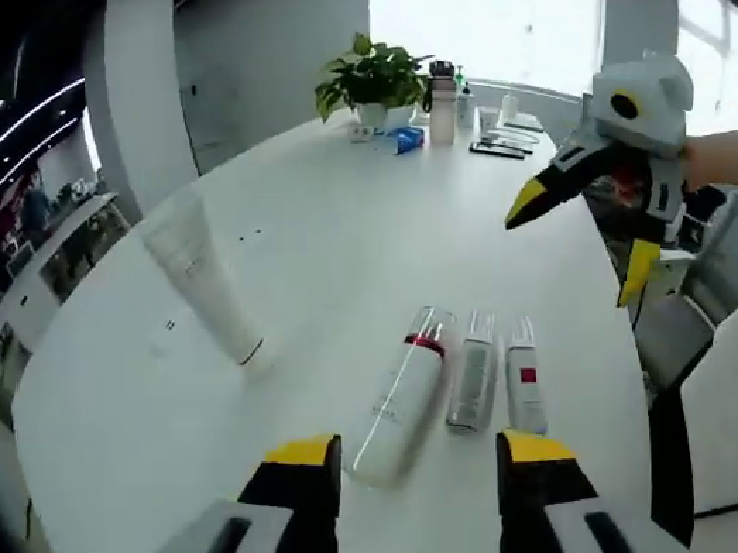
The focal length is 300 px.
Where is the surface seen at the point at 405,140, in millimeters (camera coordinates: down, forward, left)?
(-365, 735, -87)

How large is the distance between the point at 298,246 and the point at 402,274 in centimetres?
17.7

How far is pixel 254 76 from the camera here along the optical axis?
86.42 inches

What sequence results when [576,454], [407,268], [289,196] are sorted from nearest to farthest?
[576,454] < [407,268] < [289,196]

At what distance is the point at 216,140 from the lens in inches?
106.17

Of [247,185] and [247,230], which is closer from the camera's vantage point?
[247,230]

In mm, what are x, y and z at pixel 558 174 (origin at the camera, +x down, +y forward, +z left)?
(-86, 193, -146)

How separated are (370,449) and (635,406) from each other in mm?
258

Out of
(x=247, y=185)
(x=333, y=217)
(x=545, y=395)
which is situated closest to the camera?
(x=545, y=395)

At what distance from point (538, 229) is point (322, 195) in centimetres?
40.9

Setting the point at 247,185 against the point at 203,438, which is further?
the point at 247,185

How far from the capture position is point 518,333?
251mm

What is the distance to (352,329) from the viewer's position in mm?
314

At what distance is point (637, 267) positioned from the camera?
0.426 ft

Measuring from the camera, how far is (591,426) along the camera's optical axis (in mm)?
184

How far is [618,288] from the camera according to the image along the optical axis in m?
0.30

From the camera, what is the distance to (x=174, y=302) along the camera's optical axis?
393 mm

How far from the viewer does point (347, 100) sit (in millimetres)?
849

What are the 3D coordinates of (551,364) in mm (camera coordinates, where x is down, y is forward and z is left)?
(85, 242, -176)

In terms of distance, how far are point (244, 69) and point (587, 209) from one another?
300.0 cm

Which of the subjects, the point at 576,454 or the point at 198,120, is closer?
the point at 576,454

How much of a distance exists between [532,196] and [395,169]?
1.616ft

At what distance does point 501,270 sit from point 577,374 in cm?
17.0
